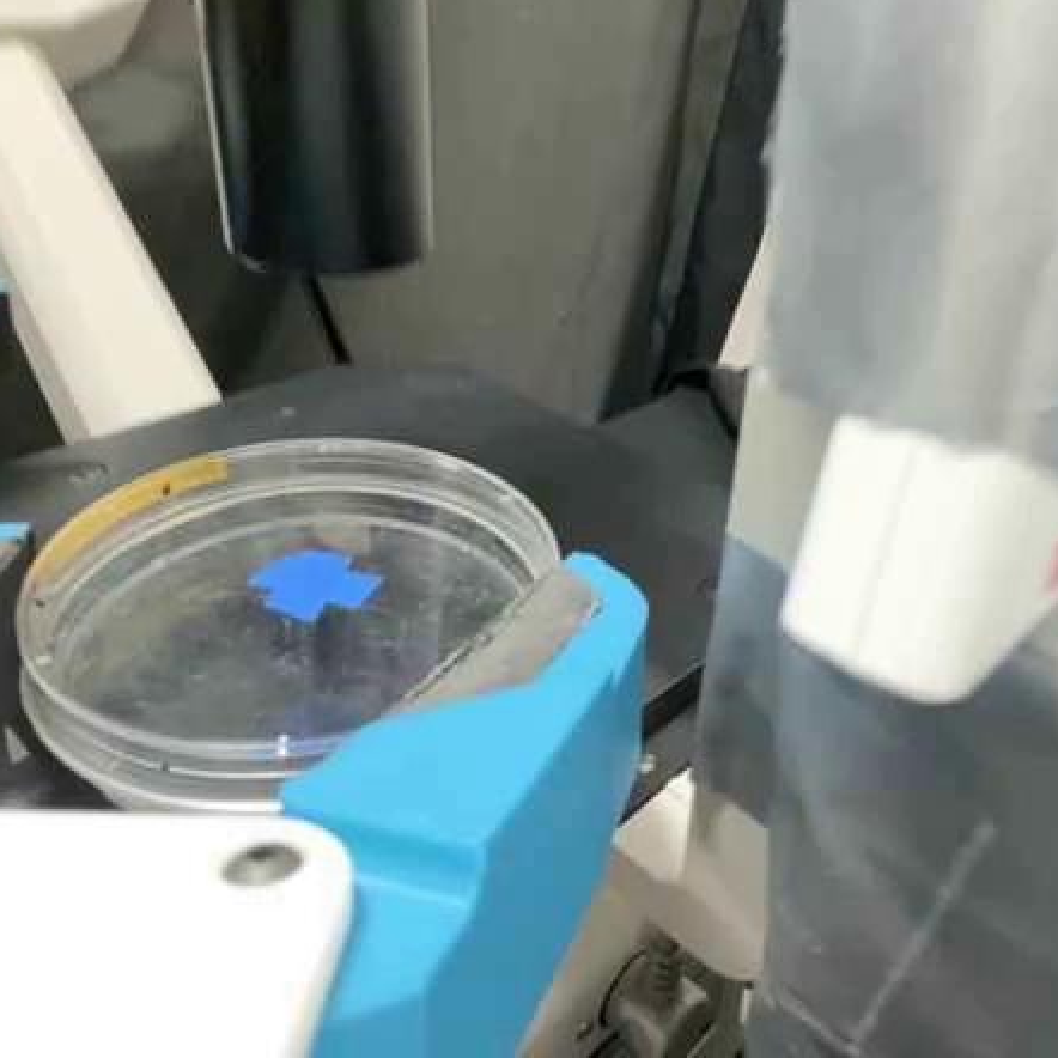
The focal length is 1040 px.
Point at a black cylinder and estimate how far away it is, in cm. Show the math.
Location: (319, 101)
Edges: (207, 94), (427, 90)
Size in the image = √((427 - 207)² + (94 - 90)²) = 220 px
Real size ≈ 4.4 cm
Distance = focal length · real size / size in the image = 1040 · 4.4 / 220 = 20.8 cm
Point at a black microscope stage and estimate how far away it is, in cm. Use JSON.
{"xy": [542, 417], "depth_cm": 34.1}
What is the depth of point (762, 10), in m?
1.030
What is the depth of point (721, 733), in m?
0.171
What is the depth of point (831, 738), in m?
0.136
